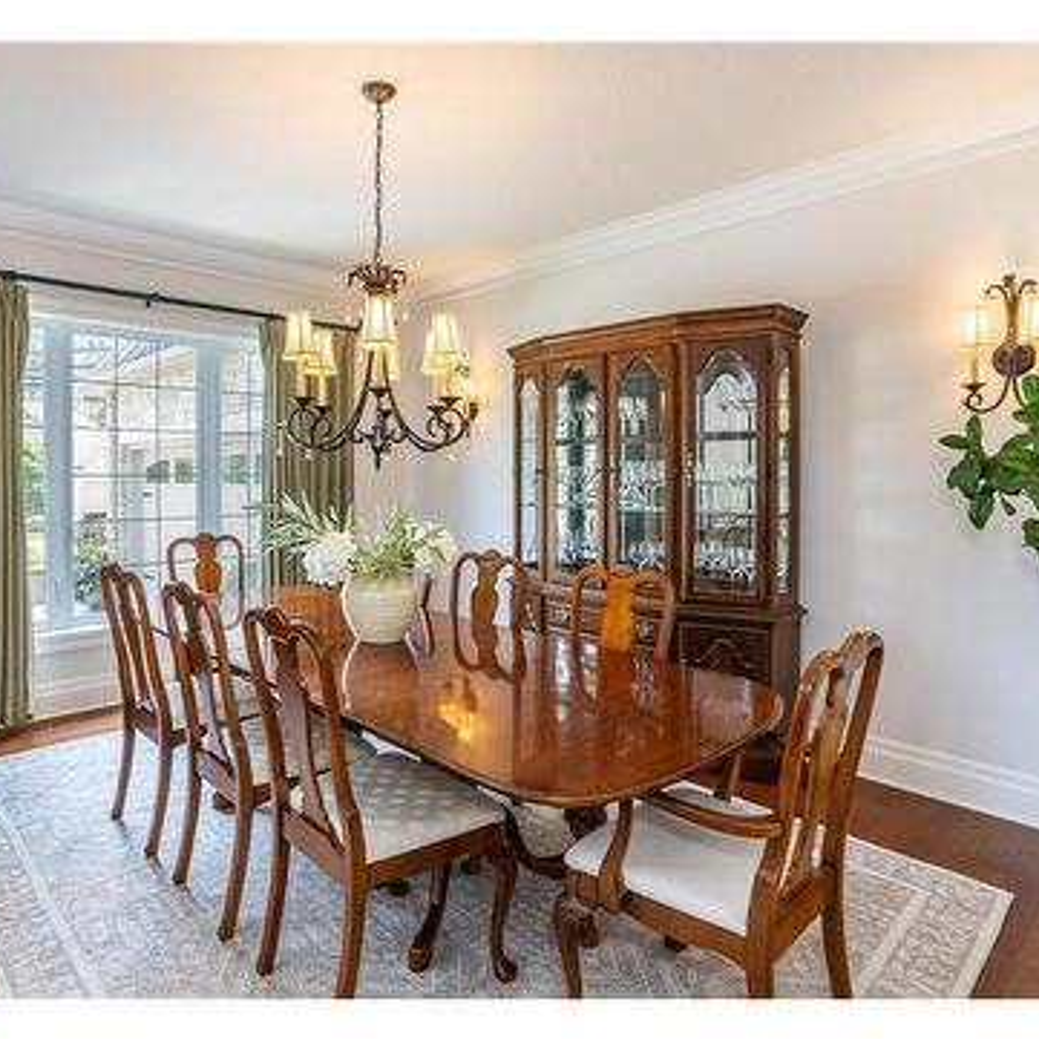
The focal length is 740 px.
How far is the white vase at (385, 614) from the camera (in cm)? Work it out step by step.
Edges: (340, 602), (421, 602)
Physical size ≈ 27.4 cm
Size in pixels = 421 - 340 = 81 px
Depth = focal length · physical size / size in pixels = 740 · 27.4 / 81 = 250.3 cm
